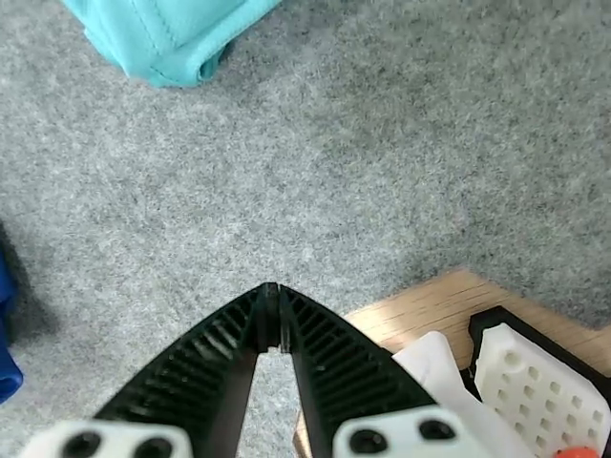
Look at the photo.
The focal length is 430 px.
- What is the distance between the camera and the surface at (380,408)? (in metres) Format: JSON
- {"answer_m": 0.082}
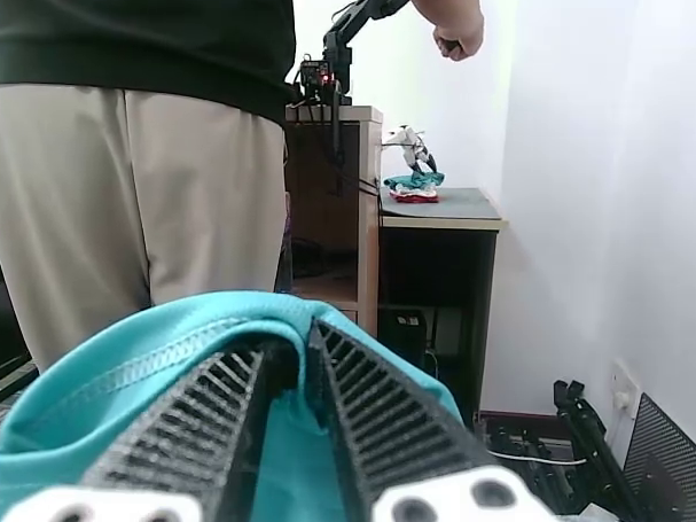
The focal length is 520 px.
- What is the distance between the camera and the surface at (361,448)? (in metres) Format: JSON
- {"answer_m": 0.094}
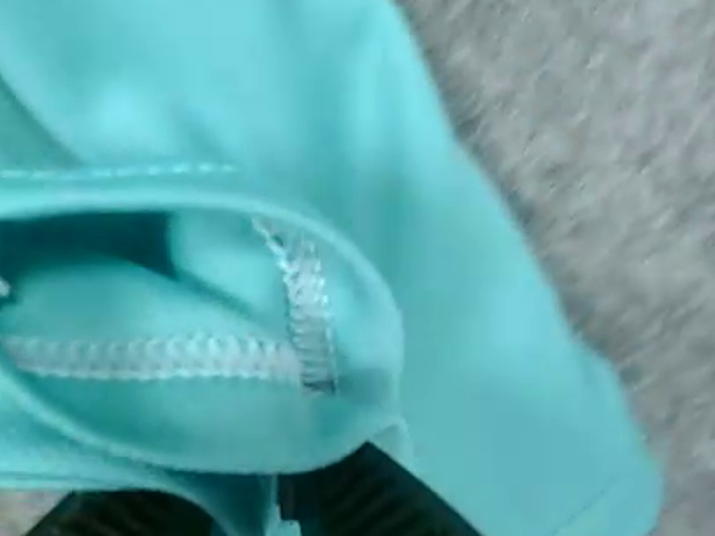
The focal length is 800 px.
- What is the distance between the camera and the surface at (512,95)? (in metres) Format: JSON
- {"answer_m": 0.156}
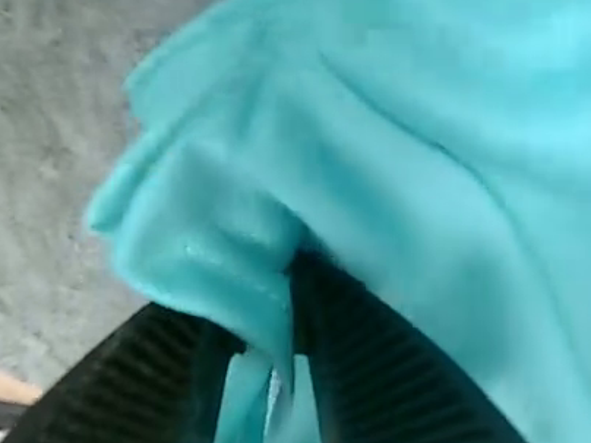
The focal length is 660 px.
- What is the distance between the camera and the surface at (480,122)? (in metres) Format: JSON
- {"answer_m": 0.101}
